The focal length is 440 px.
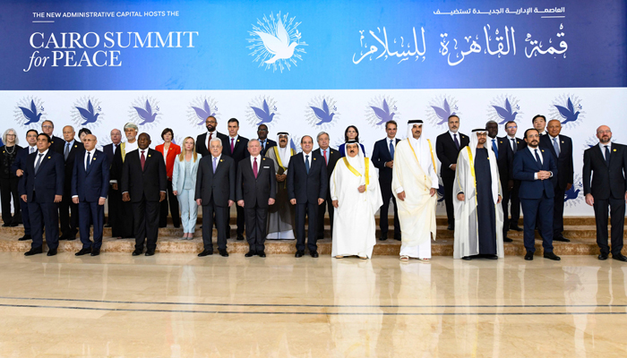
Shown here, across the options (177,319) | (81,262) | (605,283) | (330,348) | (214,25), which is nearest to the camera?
(330,348)

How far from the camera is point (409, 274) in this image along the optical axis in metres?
4.21

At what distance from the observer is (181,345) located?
8.05ft

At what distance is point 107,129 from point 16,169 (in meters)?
1.77

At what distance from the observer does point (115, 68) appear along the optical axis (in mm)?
7414

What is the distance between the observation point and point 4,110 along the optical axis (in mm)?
7410

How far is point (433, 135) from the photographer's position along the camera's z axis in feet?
23.8

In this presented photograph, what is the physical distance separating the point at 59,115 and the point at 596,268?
26.0 ft

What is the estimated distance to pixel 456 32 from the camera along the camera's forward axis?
7.28 m

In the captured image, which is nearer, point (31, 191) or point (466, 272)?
point (466, 272)

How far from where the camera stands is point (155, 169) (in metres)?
5.17

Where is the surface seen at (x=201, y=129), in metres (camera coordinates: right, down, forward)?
(-1.86, -0.83, 7.38)

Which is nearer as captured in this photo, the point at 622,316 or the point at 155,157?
the point at 622,316

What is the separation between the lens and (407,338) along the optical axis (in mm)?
2541

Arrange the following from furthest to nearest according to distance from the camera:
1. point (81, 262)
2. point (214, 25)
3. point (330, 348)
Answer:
point (214, 25), point (81, 262), point (330, 348)

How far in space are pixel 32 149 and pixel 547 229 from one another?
262 inches

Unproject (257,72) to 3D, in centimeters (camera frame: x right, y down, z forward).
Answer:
(-93, -176, 734)

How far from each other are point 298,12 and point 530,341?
6241 millimetres

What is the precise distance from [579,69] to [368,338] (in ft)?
21.8

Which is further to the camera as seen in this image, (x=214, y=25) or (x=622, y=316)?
(x=214, y=25)

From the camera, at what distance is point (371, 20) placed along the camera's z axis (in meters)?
7.34

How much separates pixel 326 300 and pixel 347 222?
1785 mm

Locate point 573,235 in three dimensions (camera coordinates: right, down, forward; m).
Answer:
(3.35, 0.73, 5.70)
